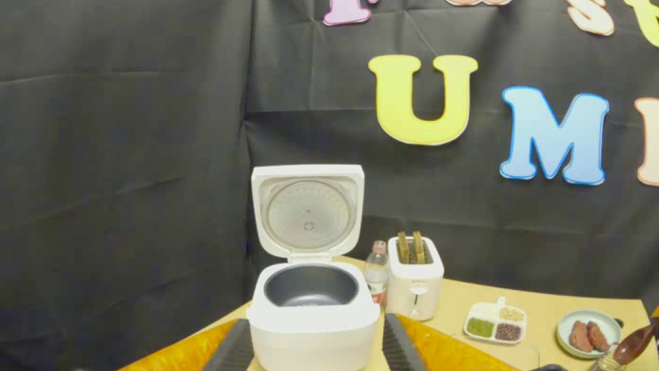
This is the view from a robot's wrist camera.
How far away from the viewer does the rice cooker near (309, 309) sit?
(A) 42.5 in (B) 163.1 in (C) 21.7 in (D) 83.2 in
(C)
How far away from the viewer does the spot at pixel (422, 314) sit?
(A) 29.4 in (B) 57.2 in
(A)
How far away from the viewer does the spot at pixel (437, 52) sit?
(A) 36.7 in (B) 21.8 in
(A)
